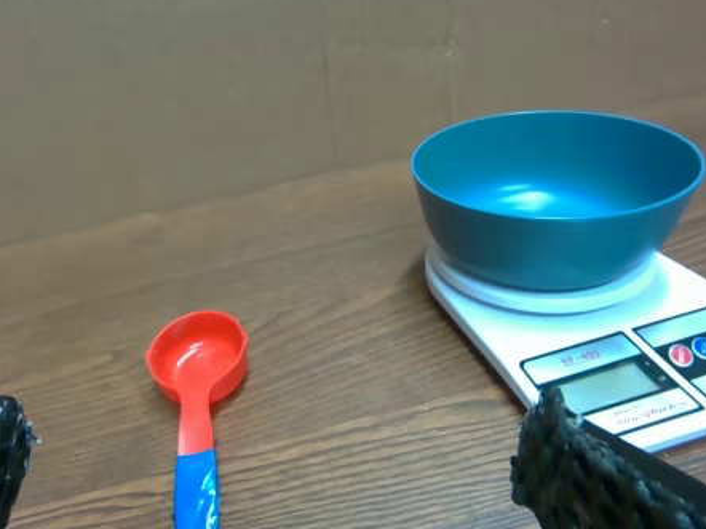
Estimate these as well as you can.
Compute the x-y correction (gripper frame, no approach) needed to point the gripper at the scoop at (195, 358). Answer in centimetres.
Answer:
left by 6 centimetres; down by 15 centimetres
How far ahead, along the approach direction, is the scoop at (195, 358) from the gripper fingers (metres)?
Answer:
0.21 metres
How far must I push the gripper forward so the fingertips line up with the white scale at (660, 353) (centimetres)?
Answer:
16 centimetres
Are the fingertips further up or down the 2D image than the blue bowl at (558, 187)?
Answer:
down
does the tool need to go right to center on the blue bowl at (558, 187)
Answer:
yes
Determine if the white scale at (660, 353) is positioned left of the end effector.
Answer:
no
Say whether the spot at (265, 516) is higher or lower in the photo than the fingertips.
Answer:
lower
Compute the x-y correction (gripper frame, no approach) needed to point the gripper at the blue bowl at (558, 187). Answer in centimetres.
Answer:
right by 21 centimetres; down by 6 centimetres
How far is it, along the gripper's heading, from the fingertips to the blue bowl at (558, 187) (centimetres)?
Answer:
31 centimetres
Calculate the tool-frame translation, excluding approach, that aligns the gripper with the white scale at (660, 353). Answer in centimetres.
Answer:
right by 21 centimetres; down by 11 centimetres
